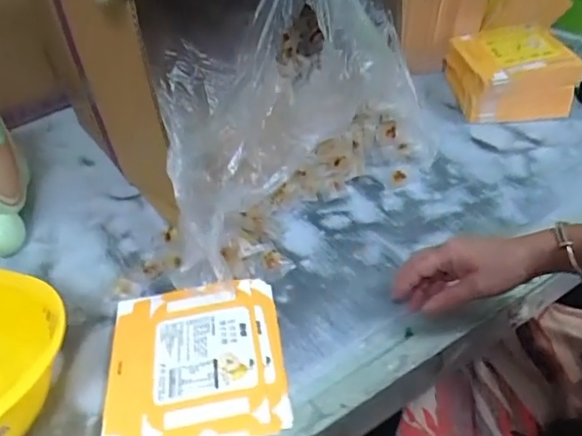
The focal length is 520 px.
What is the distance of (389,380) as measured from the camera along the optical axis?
45.4cm

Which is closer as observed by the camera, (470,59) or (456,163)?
(456,163)

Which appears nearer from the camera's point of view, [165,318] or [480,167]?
[165,318]

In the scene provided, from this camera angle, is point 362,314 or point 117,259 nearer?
point 362,314

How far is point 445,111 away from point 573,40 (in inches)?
12.77

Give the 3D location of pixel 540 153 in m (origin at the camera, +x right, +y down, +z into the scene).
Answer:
(0.325, -0.084, 0.688)

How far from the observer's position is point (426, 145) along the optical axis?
2.290 feet

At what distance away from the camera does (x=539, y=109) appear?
75.1 centimetres

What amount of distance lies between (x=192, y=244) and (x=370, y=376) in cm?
21.4

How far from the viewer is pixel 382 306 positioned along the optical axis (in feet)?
1.70

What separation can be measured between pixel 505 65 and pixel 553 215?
26.8 cm

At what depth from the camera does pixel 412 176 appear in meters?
0.67

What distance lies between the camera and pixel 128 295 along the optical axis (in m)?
0.55

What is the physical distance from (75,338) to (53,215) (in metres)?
0.23

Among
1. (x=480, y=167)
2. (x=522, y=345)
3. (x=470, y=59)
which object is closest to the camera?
(x=522, y=345)

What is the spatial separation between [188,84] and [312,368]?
323 mm

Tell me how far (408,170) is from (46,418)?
48.5 centimetres

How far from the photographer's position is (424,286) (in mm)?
509

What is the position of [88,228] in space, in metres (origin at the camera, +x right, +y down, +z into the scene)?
(-0.260, 0.014, 0.662)

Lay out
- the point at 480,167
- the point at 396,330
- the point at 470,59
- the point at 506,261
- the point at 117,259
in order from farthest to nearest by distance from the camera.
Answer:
the point at 470,59 → the point at 480,167 → the point at 117,259 → the point at 396,330 → the point at 506,261

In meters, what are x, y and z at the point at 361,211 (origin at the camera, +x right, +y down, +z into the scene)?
(0.085, -0.008, 0.634)

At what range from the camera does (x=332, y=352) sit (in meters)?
0.48

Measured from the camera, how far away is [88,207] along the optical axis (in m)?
0.69
